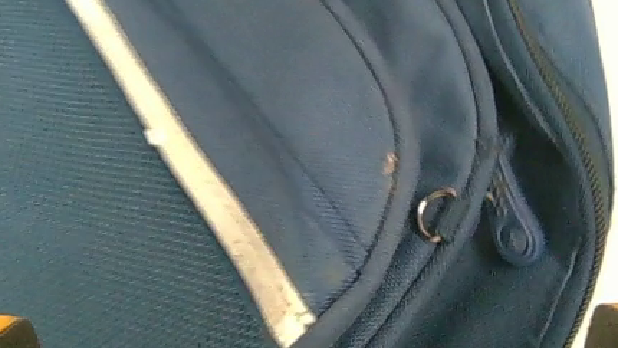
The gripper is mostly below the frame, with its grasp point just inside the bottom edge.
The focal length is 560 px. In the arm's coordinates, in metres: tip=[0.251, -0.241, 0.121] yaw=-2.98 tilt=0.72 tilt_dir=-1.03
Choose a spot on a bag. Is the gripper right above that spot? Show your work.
Bag: pixel (63, 219)
Going straight down, the gripper lands at: (342, 316)
Offset right in the picture: about -0.070 m
Offset up in the picture: about 0.020 m
Picture right, in the arm's axes = (cos(yaw), sin(yaw)) = (cos(-2.98), sin(-2.98)) = (-0.987, -0.161)
Picture up, in the arm's axes = (-sin(yaw), cos(yaw)) = (0.161, -0.987)
Move = offset right * picture right + offset up * picture up = -0.070 * (-0.987, -0.161) + 0.020 * (0.161, -0.987) = (0.072, -0.008) m
Target = tip + move = (0.251, -0.241) + (0.072, -0.008) = (0.323, -0.249) m
Distance to move = sqrt(0.072^2 + (-0.008)^2) = 0.072 m
Lined up (within 0.02 m)? 0.072 >= 0.02, so no
